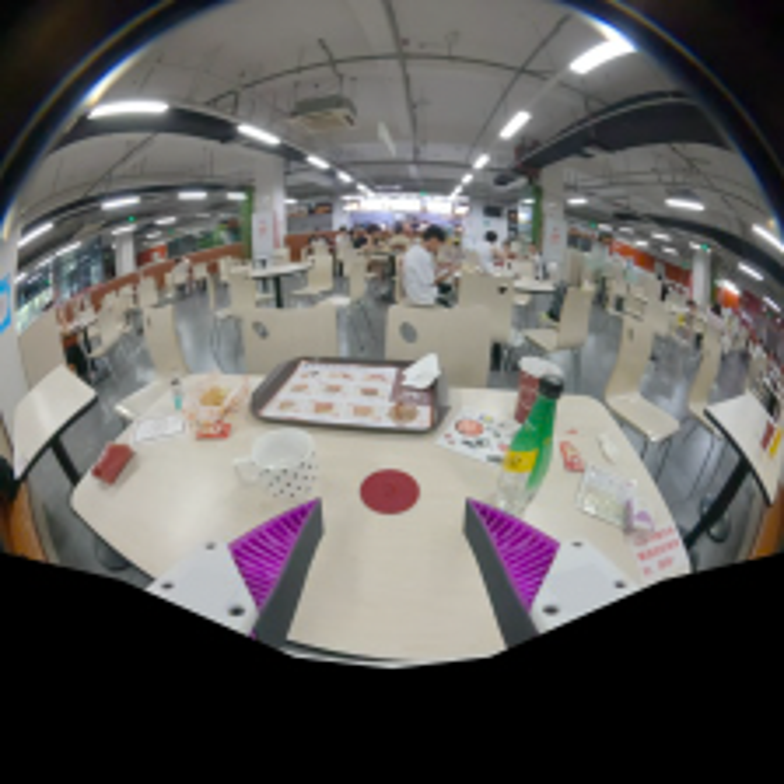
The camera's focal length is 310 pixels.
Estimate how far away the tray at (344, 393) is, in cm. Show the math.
Real size ≈ 40.5 cm
Edges: (257, 389), (439, 399)
Apparent size = √((439 - 257)² + (399 - 389)²) = 182 px
Depth = focal length × real size / apparent size = 310 × 40.5 / 182 = 69.0 cm
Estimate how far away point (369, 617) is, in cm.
26.5
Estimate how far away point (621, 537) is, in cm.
32.0
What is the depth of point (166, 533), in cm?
31.8
